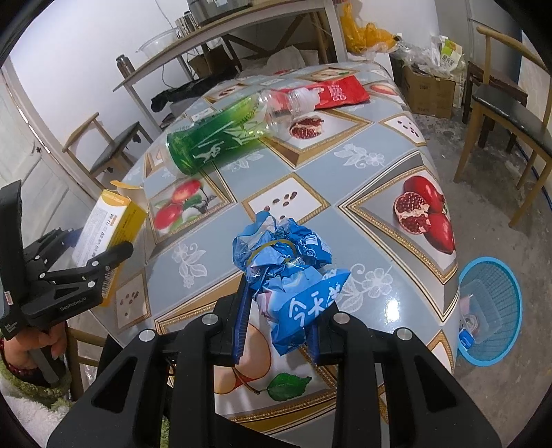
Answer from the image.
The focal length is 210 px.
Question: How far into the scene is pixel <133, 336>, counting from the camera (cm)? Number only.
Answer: 16.7

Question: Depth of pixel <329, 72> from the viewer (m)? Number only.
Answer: 0.423

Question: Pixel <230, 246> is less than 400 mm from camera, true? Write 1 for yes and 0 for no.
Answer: 1

